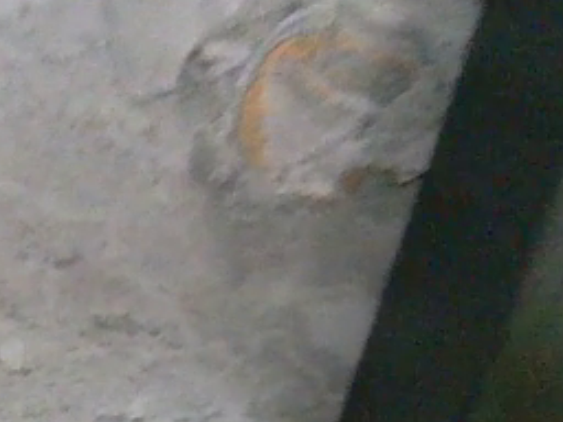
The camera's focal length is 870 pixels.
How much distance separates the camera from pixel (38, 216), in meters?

0.090

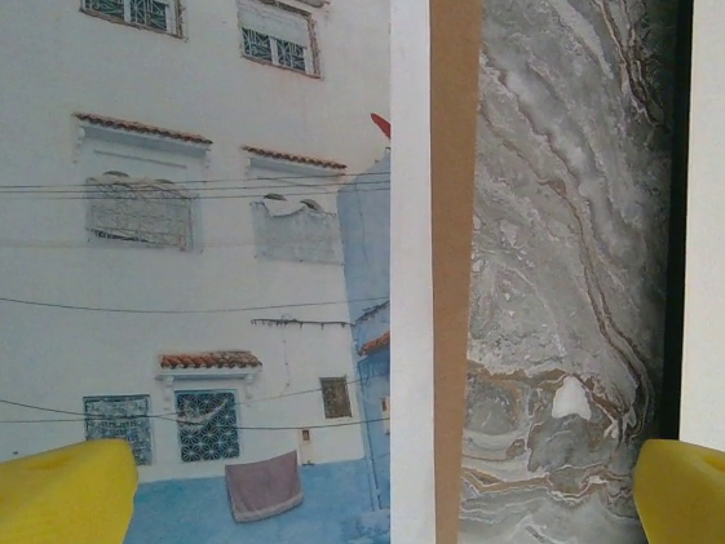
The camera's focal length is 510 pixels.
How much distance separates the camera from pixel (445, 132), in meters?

0.191

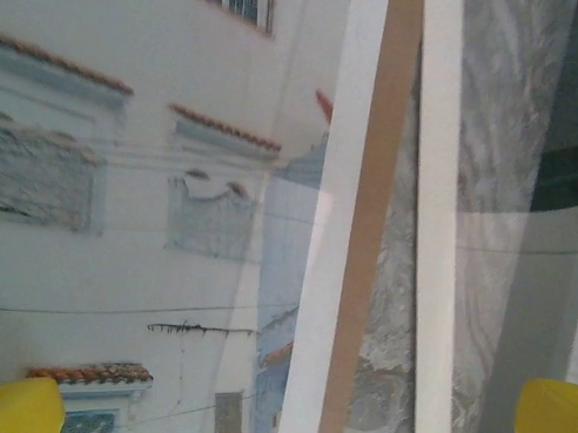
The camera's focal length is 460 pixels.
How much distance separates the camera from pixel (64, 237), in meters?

0.101

